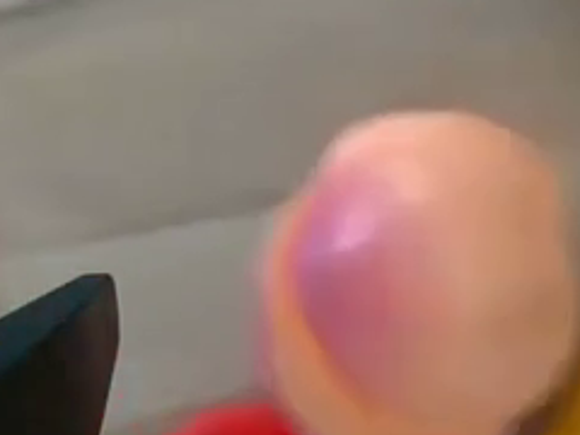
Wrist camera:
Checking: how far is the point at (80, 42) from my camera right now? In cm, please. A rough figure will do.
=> From where the picture was taken, the point at (80, 42) is about 17 centimetres away.
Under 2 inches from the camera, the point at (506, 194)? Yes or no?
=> No.
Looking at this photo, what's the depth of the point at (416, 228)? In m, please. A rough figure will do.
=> Looking through the camera, the point at (416, 228) is about 0.11 metres away.
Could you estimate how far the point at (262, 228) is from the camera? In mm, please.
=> The point at (262, 228) is at a depth of 163 millimetres.
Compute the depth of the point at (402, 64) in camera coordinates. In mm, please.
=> The point at (402, 64) lies at roughly 151 millimetres from the camera.
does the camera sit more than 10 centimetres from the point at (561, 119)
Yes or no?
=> Yes.
